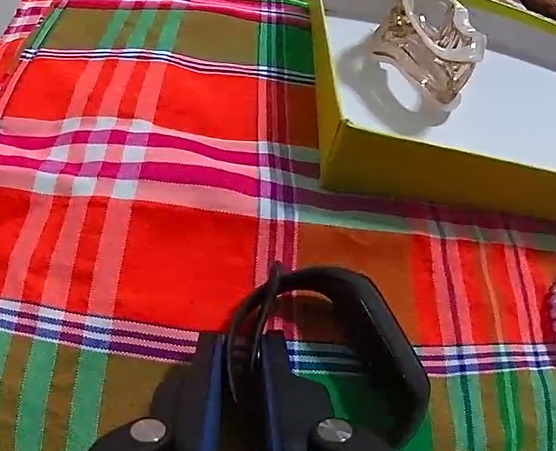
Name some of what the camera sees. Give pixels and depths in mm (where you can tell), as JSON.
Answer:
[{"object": "black hair band", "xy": [382, 347]}, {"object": "yellow-green box", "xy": [498, 167], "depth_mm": 149}]

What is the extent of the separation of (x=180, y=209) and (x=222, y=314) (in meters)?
0.040

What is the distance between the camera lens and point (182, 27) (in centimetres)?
21.3

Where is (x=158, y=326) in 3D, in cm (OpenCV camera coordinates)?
(-3.6, 3.0, 12.7)

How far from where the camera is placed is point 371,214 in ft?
0.534

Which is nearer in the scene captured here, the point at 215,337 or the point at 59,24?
the point at 215,337

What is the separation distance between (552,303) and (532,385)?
0.116 feet

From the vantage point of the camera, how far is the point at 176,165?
15.9 cm

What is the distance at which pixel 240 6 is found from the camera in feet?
0.773

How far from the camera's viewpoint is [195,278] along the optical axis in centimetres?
13.8

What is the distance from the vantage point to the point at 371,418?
122 millimetres

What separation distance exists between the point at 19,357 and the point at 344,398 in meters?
0.099

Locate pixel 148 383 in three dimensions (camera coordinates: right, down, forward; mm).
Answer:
(-37, 45, 118)

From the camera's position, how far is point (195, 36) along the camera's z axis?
0.210 m

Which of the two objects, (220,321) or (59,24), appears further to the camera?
(59,24)

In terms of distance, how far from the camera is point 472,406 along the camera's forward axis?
0.422 feet

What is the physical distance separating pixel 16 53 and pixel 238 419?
205 mm

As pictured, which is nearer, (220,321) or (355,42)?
(220,321)
